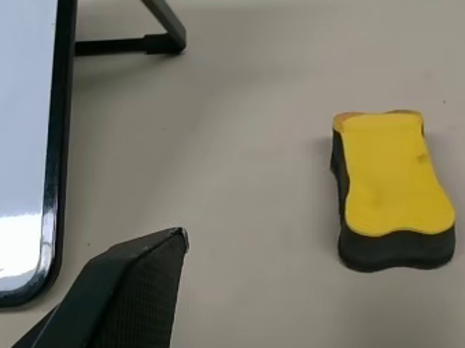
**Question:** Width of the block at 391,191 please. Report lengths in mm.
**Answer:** I'd estimate 35 mm.

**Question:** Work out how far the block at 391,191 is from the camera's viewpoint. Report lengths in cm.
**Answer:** The depth is 18.1 cm.

